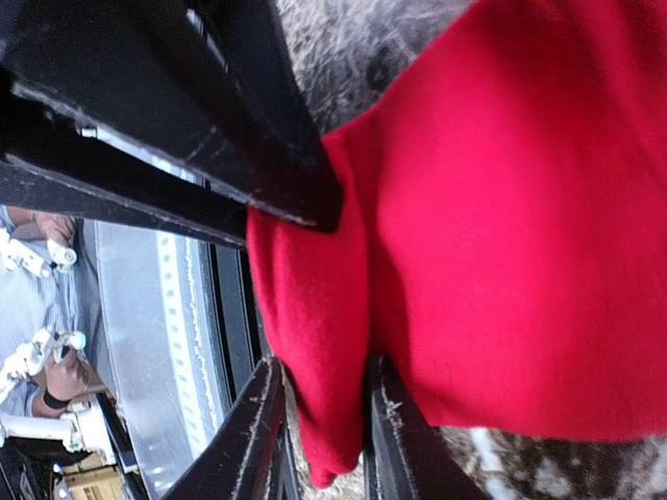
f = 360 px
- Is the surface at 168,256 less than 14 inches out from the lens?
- yes
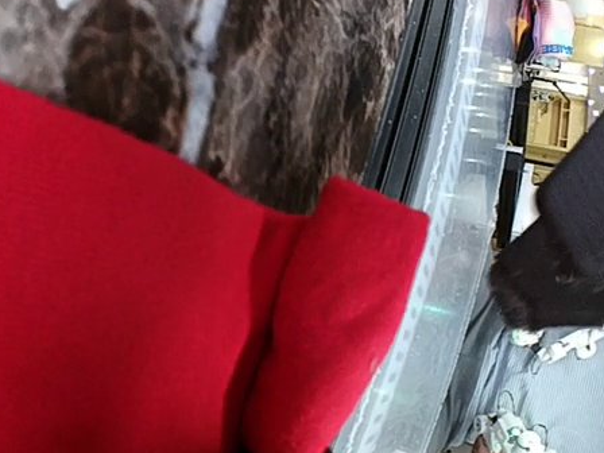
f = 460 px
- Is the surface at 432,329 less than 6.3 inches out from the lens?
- no
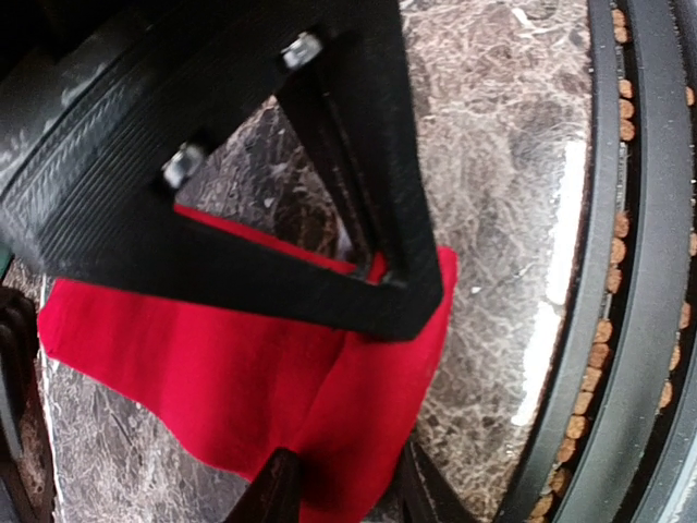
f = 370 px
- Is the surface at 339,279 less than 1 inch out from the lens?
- no
